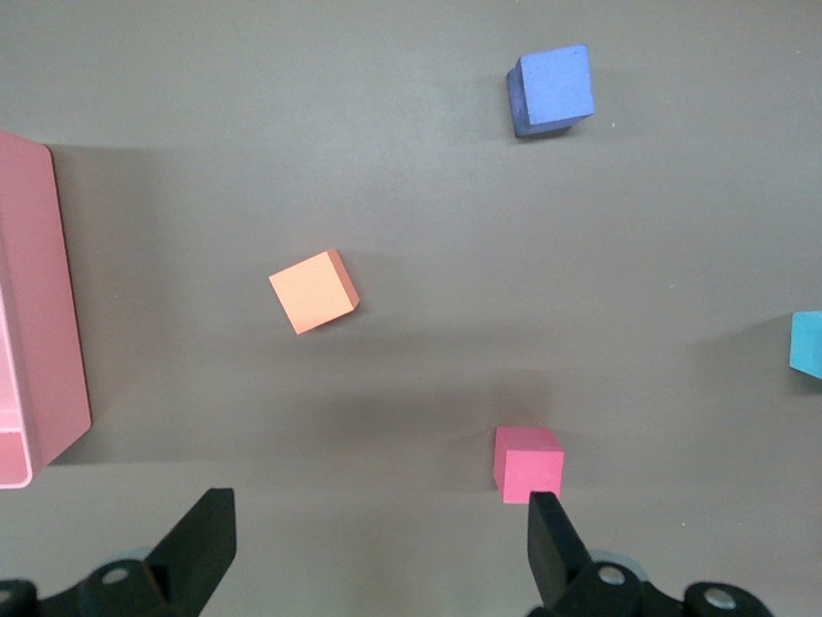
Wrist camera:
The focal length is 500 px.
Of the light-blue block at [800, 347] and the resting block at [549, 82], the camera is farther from the light-blue block.
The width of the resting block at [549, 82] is 2.8 inches.
